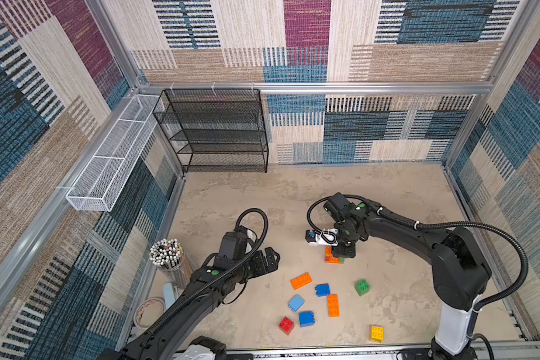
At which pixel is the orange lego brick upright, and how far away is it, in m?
(333, 307), 0.850 m
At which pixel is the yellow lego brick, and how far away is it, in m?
(377, 334), 0.771 m
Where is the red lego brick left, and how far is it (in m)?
(286, 325), 0.785 m
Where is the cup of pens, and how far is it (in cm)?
(166, 254), 76.5 cm
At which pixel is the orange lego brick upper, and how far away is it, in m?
(304, 279), 0.900 m
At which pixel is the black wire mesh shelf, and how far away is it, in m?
(209, 130), 1.119 m
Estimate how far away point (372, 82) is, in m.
0.98
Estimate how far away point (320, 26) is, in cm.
82.5
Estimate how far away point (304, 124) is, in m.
1.12
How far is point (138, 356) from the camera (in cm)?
42.3
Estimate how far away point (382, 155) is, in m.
1.25
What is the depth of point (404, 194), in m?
1.14
